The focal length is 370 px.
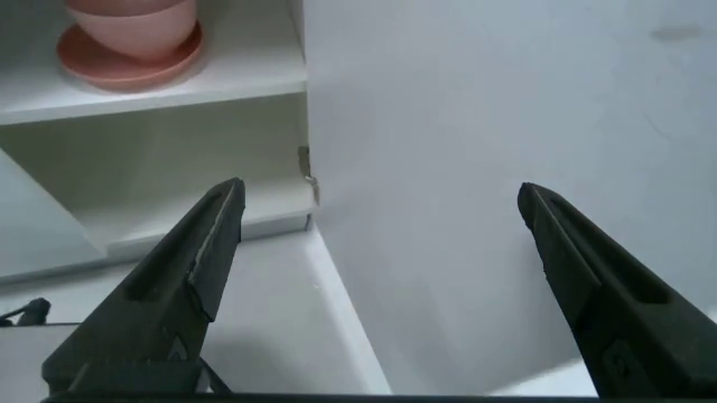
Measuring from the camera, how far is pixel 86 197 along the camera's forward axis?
0.681 meters

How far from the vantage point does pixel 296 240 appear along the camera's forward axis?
0.798 m

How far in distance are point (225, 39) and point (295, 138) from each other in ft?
0.966

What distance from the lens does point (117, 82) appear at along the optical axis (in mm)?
428

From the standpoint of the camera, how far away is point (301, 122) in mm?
731

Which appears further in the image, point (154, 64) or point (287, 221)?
point (287, 221)

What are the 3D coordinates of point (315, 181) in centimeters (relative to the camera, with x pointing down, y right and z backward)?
(-3.4, -6.6, -62.4)

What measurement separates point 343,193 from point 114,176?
1.642 feet

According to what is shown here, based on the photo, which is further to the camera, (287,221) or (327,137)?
(287,221)

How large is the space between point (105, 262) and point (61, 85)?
43.1cm

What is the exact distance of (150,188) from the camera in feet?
2.300

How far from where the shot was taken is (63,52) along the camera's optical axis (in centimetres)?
44.5

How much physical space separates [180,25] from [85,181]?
437mm

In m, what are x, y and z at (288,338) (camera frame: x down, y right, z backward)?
(0.257, -0.122, -0.684)

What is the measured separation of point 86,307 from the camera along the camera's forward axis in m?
0.695

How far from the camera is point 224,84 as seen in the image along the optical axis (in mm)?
459

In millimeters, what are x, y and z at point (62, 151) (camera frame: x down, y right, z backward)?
(-102, -587, -730)

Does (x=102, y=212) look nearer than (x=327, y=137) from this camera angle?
No

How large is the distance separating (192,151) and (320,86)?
43.3 cm

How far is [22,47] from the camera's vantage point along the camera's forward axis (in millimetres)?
467

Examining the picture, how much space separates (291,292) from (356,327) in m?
0.146
